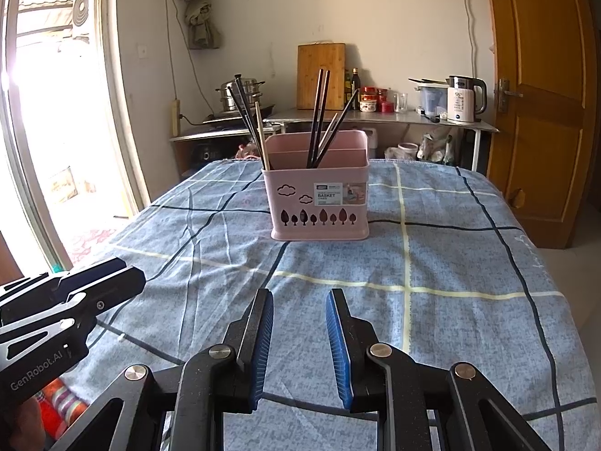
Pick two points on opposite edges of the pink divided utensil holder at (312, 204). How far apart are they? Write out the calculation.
Physical span ≈ 13.9 cm
Edges: (265, 187), (367, 184)
Apparent span = √((367 − 265)² + (187 − 184)²) = 102 px
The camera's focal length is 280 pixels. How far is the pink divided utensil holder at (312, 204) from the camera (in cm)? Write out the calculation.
Distance from the camera = focal length × physical span ÷ apparent span = 280 × 13.9 ÷ 102 = 38.2 cm
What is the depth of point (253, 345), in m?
0.083
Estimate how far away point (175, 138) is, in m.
1.540
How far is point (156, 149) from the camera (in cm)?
148.2
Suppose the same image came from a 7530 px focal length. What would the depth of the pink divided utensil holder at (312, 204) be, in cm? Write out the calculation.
Distance from the camera = focal length × physical span ÷ apparent span = 7530 × 13.9 ÷ 102 = 1026.1 cm
